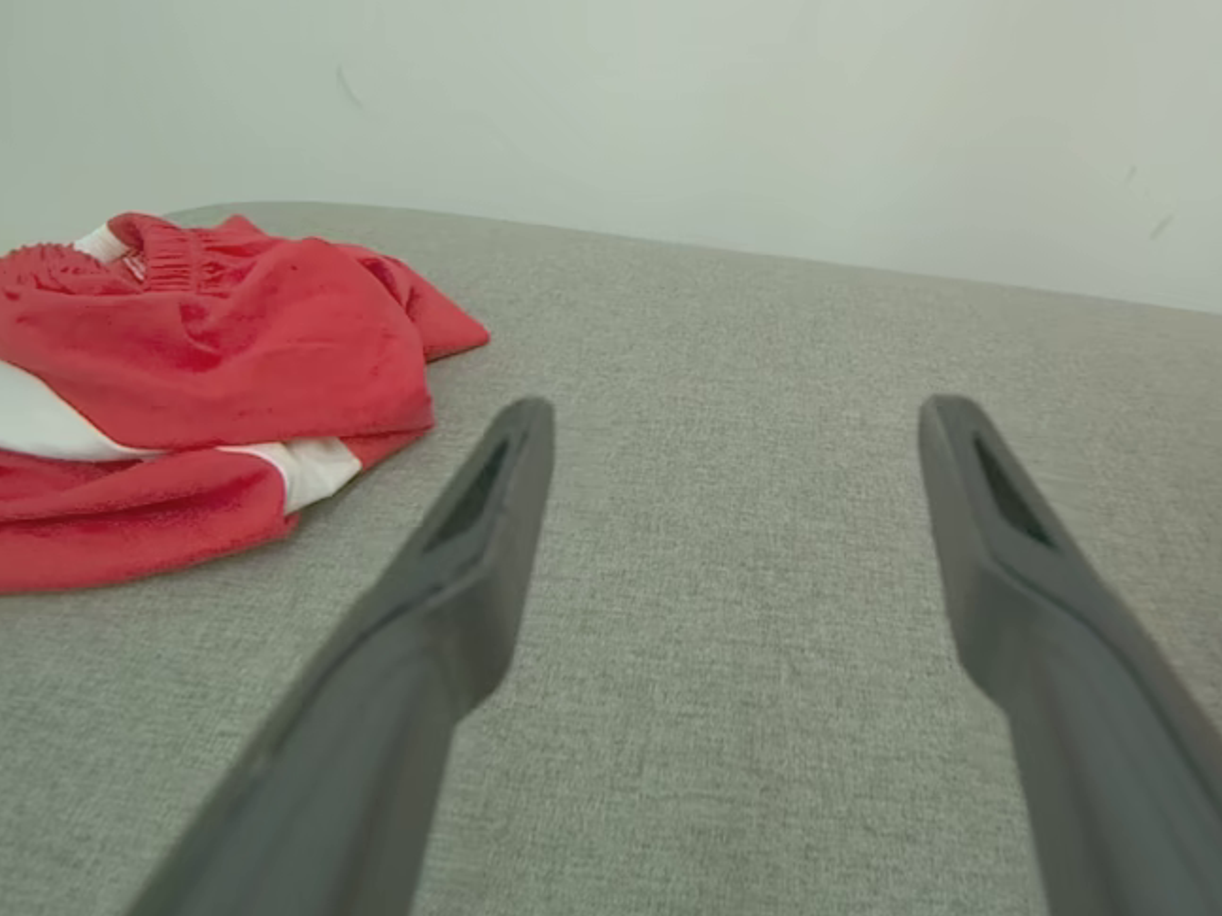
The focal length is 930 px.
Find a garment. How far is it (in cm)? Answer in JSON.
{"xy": [67, 429], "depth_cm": 23.5}
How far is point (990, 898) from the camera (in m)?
0.185
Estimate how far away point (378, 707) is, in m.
0.070
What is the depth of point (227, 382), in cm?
24.5
